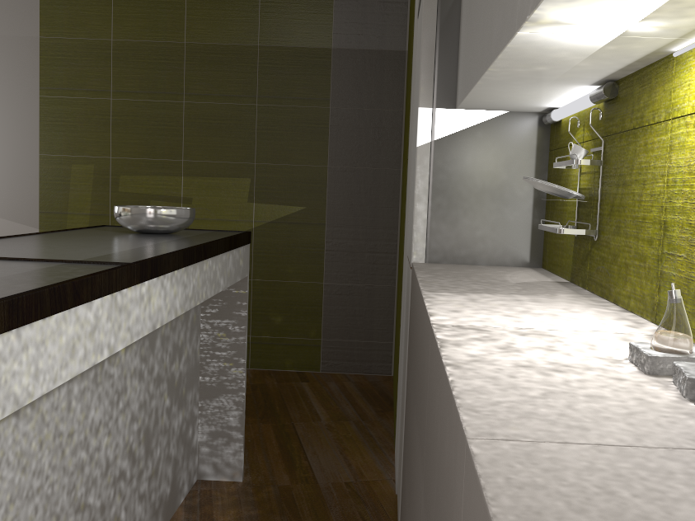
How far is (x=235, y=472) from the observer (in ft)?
10.9

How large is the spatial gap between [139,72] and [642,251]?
4440 millimetres

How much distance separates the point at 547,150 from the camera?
2.54 metres

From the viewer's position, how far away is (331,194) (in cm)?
524

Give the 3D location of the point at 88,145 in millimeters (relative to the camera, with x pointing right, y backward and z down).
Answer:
(-1856, -5304, -826)

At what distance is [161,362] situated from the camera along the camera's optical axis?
272 centimetres

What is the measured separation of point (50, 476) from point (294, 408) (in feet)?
8.73

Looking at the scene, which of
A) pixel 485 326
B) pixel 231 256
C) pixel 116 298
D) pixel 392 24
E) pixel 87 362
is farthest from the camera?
pixel 392 24

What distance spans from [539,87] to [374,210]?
328cm

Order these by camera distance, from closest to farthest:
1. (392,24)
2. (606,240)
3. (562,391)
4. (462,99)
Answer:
(562,391) < (606,240) < (462,99) < (392,24)

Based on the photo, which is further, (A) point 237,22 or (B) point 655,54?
(A) point 237,22

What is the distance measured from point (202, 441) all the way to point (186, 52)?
9.83 feet

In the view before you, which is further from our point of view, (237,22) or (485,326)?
(237,22)

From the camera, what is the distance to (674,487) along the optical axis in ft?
2.06

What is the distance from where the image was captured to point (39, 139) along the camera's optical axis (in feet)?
17.5

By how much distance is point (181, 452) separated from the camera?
10.0ft

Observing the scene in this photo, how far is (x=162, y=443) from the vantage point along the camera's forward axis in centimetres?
279

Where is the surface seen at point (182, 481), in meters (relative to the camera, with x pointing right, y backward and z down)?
(-0.69, -3.10, 0.93)

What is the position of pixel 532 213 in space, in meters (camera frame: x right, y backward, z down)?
(0.66, -2.57, -0.16)

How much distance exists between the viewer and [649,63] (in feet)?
5.11

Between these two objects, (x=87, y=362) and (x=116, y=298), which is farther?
(x=116, y=298)

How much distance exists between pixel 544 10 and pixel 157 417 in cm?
209

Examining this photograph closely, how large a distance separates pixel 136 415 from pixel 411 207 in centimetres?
124
